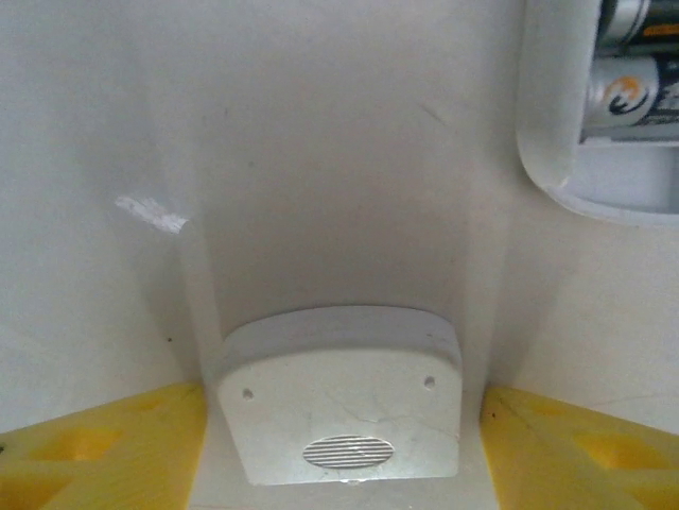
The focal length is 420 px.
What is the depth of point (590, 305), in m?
0.083
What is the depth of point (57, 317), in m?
0.089
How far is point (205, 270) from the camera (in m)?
0.084
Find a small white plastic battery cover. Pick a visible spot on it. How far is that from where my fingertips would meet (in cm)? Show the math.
Where the fingertips would meet: pixel (343, 404), depth ≈ 9.4 cm
Small white plastic battery cover: pixel (340, 393), depth ≈ 8.4 cm
Ahead = object depth − fingertip depth = 8.4 − 9.4 = -1.0 cm
Right of the fingertips ≈ -0.1 cm
Down from the fingertips ≈ -0.6 cm
Total distance = √(ahead² + right² + down²) = √((-1.0)² + (-0.1)² + (-0.6)²) = 1.2 cm
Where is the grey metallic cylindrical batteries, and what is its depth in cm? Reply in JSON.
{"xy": [631, 90], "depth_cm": 5.8}
